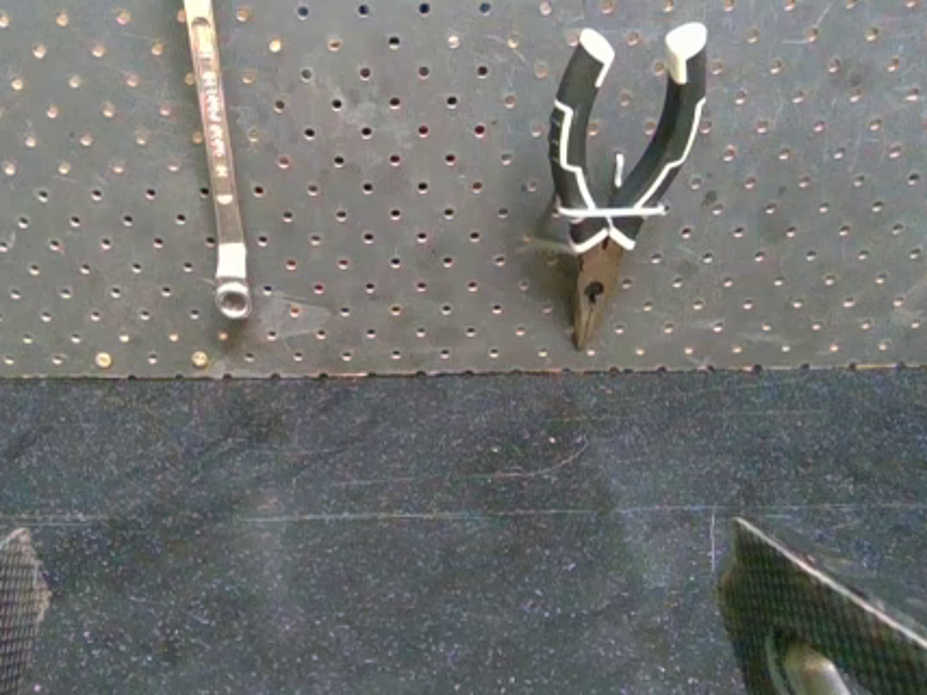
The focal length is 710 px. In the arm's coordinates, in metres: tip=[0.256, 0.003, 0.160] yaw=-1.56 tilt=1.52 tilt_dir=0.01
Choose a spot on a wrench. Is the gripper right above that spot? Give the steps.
Wrench: pixel (207, 120)
Spot straight below the gripper: below the image
Offset right in the image ≈ -0.081 m
Offset up in the image ≈ 0.234 m
Image right, in the arm's axes = (cos(yaw), sin(yaw)) = (cos(-1.56), sin(-1.56)) = (0.011, -1.000)
Image up, in the arm's axes = (-sin(yaw), cos(yaw)) = (1.000, 0.011)
Move = offset right × image right + offset up × image up = -0.081 × (0.011, -1.000) + 0.234 × (1.000, 0.011) = (0.233, 0.084) m
Target = tip + move = (0.256, 0.003) + (0.233, 0.084) = (0.489, 0.087) m
Distance to move = √(0.233² + 0.084²) = 0.248 m
Lined up (within 0.02 m)? 0.248 ≥ 0.02, so no
